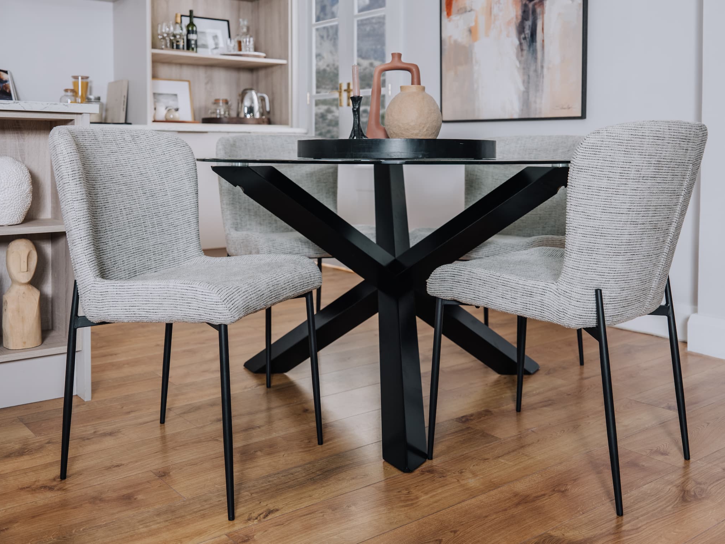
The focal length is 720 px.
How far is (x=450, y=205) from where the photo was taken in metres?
4.09

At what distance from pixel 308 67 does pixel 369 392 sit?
10.4 feet

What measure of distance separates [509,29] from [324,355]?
196cm

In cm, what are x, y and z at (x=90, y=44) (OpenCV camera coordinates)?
(-169, -141, 445)

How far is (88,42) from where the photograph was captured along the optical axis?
4.45 meters

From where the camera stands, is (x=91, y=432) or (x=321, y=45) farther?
(x=321, y=45)

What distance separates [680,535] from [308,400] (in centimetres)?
114

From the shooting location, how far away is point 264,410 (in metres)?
2.16

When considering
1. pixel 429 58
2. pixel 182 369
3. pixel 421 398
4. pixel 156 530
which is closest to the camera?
pixel 156 530

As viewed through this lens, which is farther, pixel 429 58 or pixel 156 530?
pixel 429 58

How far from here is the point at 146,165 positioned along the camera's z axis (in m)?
1.90

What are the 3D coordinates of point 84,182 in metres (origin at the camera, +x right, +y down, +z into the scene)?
(-0.64, -0.20, 1.64)

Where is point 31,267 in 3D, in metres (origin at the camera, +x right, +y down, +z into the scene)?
(-1.00, -0.01, 2.17)

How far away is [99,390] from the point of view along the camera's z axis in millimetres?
2325

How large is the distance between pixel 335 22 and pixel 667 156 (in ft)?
11.7

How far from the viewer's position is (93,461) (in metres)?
1.79

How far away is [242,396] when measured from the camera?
7.53 ft

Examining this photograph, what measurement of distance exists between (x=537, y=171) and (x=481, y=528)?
796mm

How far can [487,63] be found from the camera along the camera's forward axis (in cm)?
376

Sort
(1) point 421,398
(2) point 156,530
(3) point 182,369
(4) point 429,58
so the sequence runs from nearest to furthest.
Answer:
(2) point 156,530 < (1) point 421,398 < (3) point 182,369 < (4) point 429,58

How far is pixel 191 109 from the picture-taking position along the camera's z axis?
15.5ft

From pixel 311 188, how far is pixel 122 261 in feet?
3.95

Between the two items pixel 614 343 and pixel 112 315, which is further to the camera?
pixel 614 343
